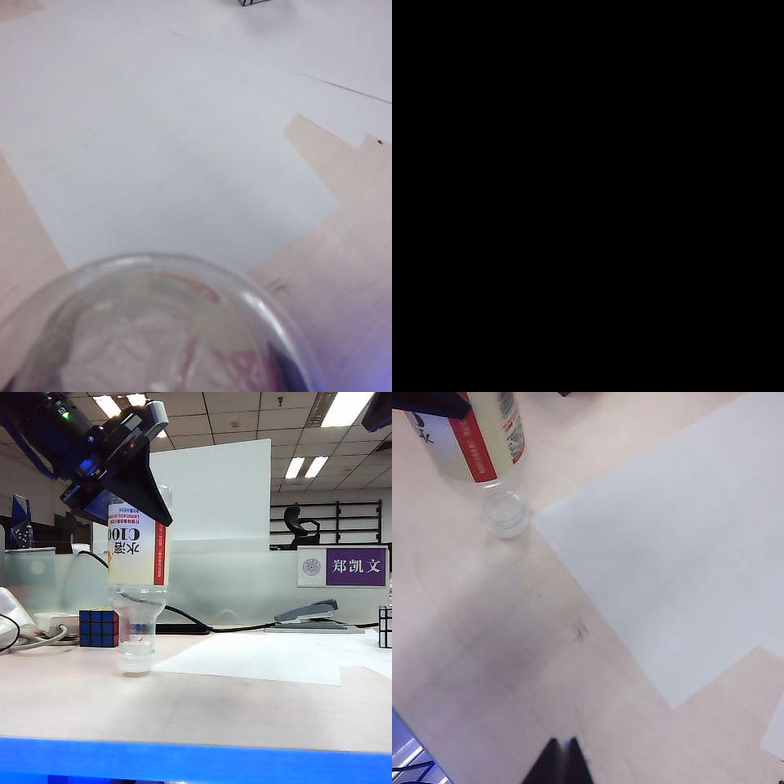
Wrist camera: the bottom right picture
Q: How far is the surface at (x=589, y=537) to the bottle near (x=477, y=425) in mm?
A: 164 millimetres.
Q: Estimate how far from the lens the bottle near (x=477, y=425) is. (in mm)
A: 244 millimetres.
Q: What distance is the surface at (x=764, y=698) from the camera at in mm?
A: 316 millimetres.
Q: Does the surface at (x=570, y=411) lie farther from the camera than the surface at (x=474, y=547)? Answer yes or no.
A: Yes.
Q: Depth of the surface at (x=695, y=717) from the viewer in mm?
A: 314 millimetres.
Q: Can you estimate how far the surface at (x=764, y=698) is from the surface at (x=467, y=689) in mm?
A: 219 millimetres.
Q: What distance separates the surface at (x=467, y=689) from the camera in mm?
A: 338 millimetres.
